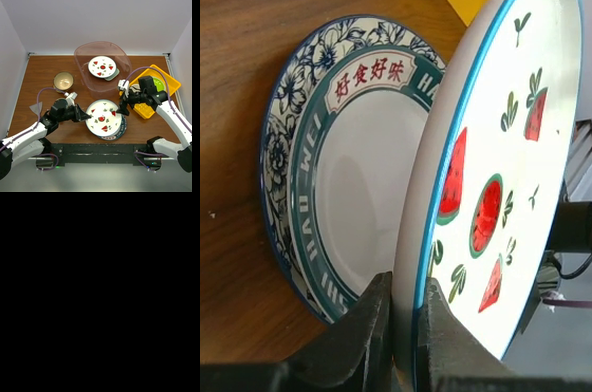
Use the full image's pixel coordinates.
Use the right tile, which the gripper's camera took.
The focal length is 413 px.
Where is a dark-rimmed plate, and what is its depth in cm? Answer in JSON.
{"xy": [363, 170], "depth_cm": 26.4}
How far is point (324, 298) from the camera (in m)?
0.217
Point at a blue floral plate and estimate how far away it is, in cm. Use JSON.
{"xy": [282, 139], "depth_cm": 20.6}
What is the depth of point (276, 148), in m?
0.204
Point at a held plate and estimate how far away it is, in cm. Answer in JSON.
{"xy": [500, 160], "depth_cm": 19.5}
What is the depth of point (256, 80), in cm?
22.2
